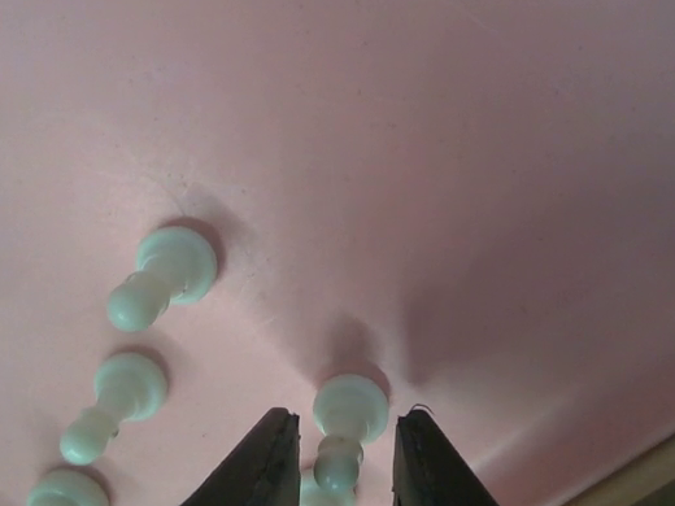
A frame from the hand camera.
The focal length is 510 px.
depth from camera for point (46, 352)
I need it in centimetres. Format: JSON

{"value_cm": 11.5}

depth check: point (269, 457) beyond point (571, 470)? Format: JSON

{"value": false}

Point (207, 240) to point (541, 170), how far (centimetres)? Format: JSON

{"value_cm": 6.3}

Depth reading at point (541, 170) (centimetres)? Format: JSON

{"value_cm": 8.6}

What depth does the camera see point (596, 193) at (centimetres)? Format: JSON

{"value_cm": 8.6}

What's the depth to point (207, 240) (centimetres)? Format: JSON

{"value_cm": 10.0}

